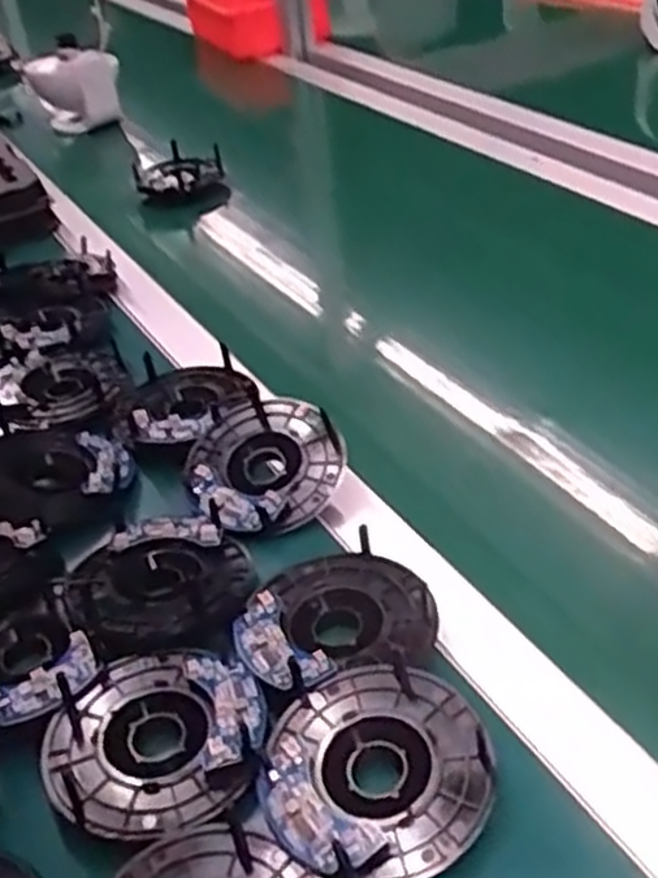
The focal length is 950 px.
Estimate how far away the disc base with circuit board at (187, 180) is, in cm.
105.1
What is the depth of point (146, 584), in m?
0.518
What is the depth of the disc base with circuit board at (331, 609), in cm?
49.5
